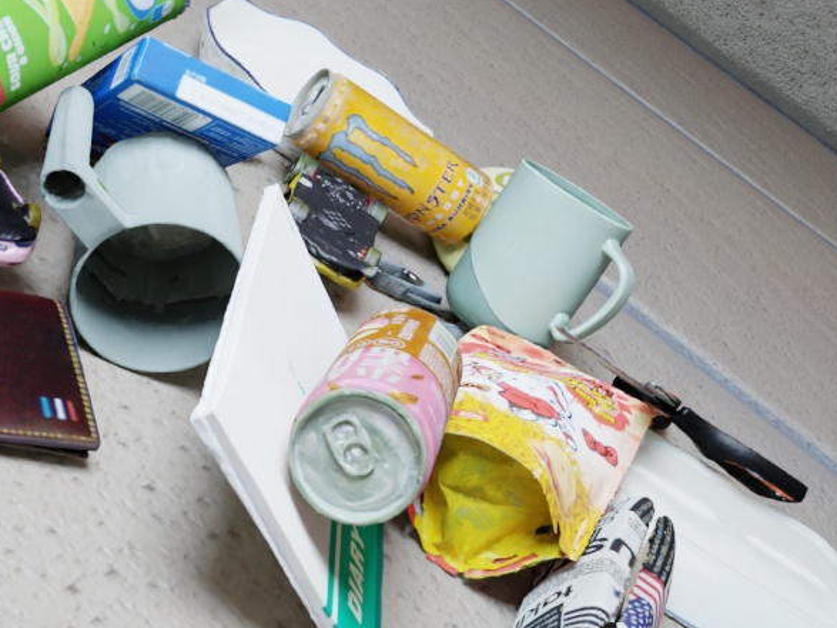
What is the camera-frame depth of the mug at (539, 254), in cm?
83.6
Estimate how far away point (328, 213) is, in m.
0.808
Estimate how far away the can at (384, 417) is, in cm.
56.8
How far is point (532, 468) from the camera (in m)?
0.672
